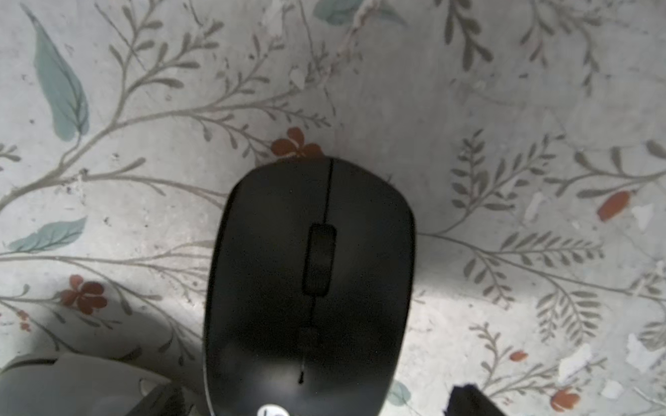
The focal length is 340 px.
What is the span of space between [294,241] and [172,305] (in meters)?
0.061

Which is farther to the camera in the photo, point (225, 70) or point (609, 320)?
point (609, 320)

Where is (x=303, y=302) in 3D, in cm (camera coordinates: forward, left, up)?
(8.9, 0.8, -2.3)

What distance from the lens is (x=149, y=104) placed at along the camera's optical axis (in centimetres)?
9.4

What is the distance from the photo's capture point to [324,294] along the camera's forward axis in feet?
0.293

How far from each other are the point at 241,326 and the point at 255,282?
1.2cm

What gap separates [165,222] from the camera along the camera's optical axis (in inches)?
4.20

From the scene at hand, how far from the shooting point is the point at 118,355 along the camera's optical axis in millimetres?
125

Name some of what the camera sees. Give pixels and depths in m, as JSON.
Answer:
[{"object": "black mouse", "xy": [309, 299], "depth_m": 0.089}]

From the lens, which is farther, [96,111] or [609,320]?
[609,320]

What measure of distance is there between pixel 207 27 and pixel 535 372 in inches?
6.40

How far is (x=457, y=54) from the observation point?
95mm

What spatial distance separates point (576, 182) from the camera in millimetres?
110

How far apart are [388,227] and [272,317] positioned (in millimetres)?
39

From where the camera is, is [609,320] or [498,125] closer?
[498,125]

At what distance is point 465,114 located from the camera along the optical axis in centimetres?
10.1

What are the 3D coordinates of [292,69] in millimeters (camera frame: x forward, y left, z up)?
(93, 12, 36)

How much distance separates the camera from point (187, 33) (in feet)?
0.291
